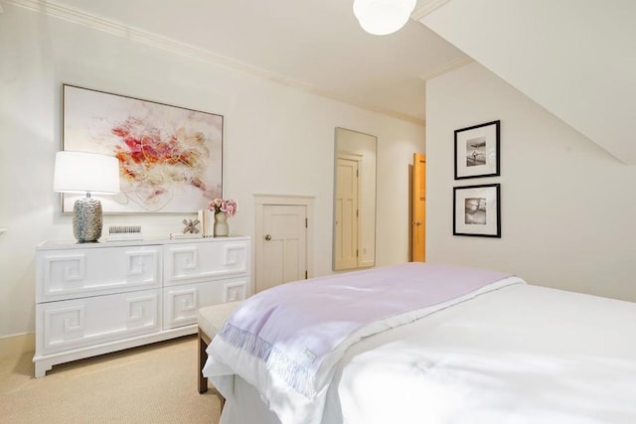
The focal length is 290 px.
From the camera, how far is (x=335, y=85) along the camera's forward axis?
358 cm

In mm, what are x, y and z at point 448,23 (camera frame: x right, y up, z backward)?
(926, 1338, -2068)

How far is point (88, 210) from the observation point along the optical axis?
207 cm

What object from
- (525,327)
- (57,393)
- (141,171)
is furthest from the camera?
(141,171)

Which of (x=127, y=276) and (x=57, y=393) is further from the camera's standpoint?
(x=127, y=276)

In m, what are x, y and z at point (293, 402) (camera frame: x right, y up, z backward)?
(-0.07, -0.53, -0.81)

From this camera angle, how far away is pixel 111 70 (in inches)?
96.8

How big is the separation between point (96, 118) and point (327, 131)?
2443mm

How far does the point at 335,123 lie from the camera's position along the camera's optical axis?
3922mm

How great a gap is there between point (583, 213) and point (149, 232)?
11.6 ft

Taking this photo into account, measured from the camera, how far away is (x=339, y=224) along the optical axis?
3959 mm

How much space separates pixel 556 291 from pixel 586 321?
0.53 m

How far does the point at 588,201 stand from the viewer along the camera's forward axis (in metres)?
2.21

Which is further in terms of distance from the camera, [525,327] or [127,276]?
[127,276]

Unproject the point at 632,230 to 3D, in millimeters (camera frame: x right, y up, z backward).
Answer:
(2188, -131, -2031)

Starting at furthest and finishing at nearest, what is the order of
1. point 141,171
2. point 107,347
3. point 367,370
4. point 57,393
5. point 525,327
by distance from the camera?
point 141,171, point 107,347, point 57,393, point 525,327, point 367,370

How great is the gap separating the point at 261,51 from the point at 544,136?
2.65 metres

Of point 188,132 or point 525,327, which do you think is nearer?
point 525,327

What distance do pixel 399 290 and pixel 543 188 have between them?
6.56ft

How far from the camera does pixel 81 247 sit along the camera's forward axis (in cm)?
197

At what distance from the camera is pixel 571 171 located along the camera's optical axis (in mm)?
2293

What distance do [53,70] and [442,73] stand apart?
3.55 meters

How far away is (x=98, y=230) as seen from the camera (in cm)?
211
